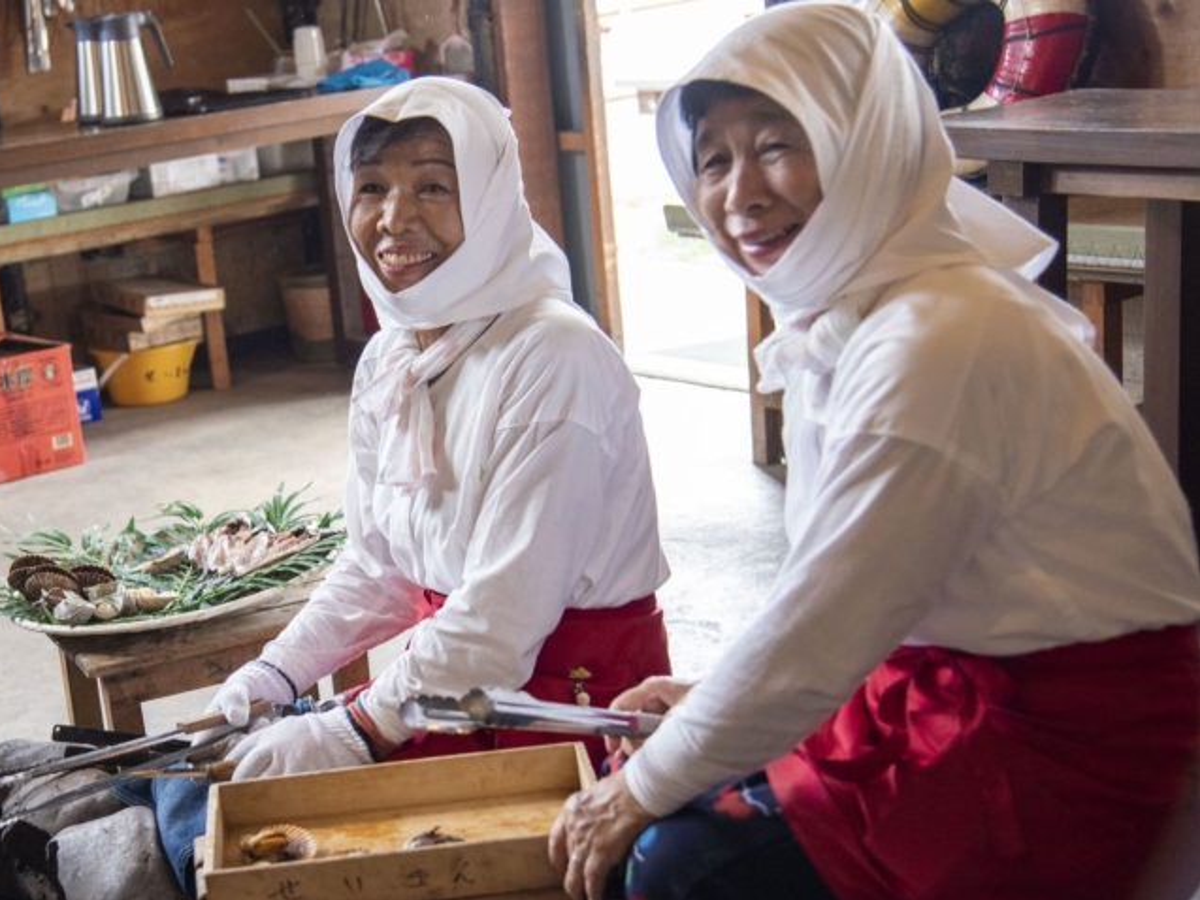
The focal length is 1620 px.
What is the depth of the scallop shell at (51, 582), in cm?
264.8
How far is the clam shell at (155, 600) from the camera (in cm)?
258.2
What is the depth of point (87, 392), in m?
6.094
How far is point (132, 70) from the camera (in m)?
5.512
